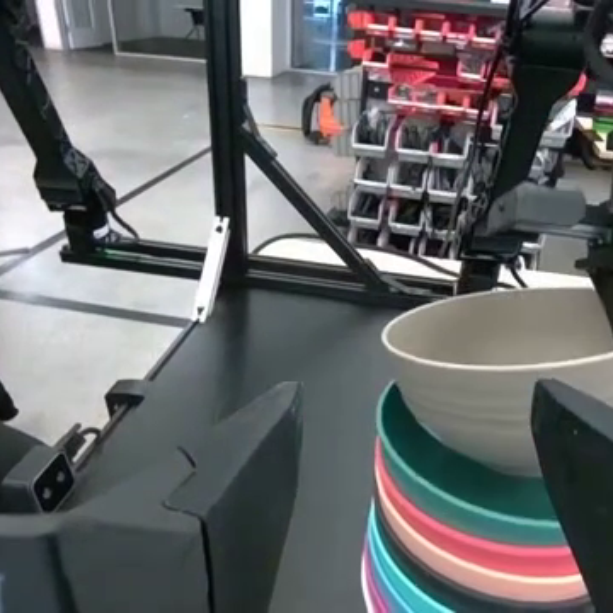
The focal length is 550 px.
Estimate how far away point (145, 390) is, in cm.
59.9
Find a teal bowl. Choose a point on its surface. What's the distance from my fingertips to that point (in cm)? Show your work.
Where the fingertips would meet: pixel (417, 402), depth ≈ 10.9 cm
Teal bowl: pixel (494, 520), depth ≈ 23.9 cm
Forward = object depth - fingertip depth = 23.9 - 10.9 = 13.0 cm
Right of the fingertips ≈ 4.7 cm
Down from the fingertips ≈ 7.4 cm
Total distance = √(forward² + right² + down²) = √(13.0² + 4.7² + 7.4²) = 15.7 cm
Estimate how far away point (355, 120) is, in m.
2.441
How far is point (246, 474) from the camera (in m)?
0.070
